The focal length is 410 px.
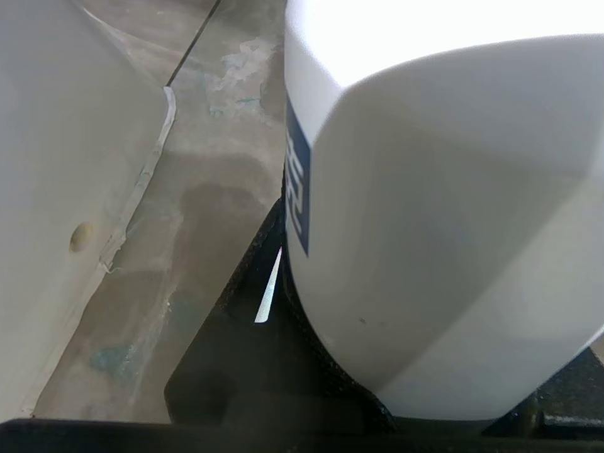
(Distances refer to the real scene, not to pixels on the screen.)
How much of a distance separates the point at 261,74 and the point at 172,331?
206mm

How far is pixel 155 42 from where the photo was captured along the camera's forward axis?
1.067 ft

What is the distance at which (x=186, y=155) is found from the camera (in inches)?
11.72

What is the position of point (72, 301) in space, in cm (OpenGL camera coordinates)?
(-12.7, -4.2, -23.8)

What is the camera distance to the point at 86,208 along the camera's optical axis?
0.755 feet

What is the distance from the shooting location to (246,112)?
12.46 inches

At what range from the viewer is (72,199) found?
21.8cm

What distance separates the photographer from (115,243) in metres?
0.264

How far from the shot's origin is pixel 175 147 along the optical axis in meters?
0.298

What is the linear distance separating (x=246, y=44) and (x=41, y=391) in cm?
27.8

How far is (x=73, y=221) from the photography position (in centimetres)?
22.2

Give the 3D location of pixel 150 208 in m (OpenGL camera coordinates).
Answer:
(-0.100, 0.012, -0.281)

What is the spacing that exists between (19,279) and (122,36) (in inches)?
8.25

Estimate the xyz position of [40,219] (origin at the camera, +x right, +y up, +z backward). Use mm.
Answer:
(-120, 3, -200)

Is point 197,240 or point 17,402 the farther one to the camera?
point 197,240

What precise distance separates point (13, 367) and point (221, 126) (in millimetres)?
192

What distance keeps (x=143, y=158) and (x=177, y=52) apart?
0.342ft

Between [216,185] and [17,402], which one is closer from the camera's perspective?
[17,402]

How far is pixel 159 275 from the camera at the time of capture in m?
0.266

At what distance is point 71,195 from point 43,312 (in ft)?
0.200
